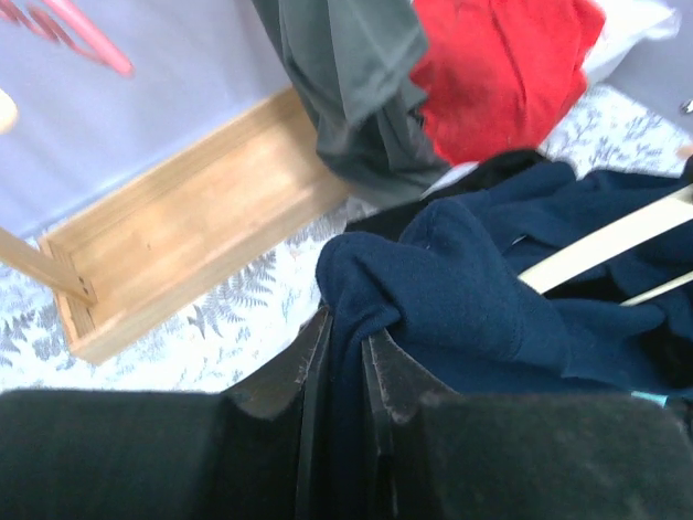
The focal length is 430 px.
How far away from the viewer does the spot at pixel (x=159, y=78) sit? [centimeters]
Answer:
~69.0 cm
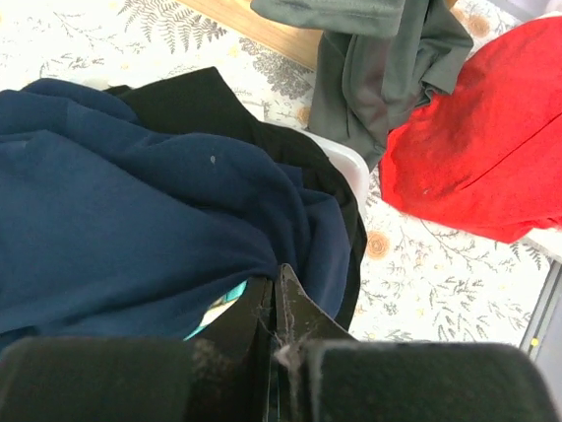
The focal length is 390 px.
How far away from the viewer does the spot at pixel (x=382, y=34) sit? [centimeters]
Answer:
~25.6 cm
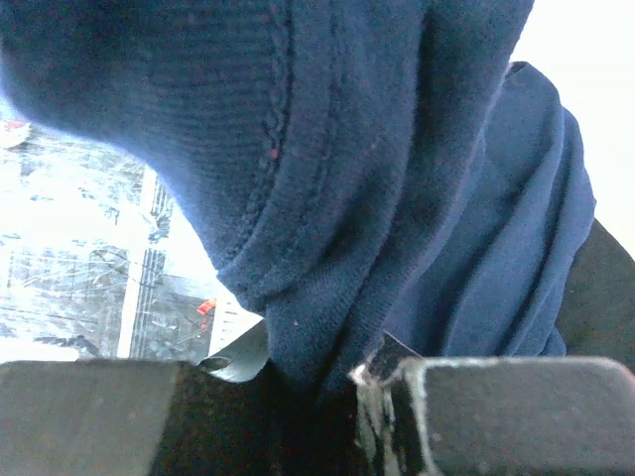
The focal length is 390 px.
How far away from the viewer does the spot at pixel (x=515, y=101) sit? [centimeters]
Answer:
~31.0 cm
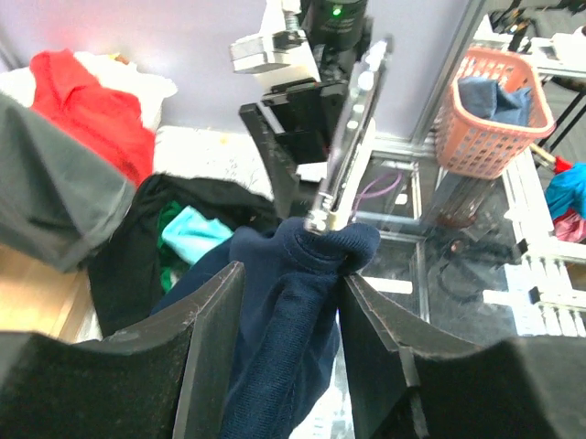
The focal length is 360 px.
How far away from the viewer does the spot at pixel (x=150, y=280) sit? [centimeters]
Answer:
~49.5 cm
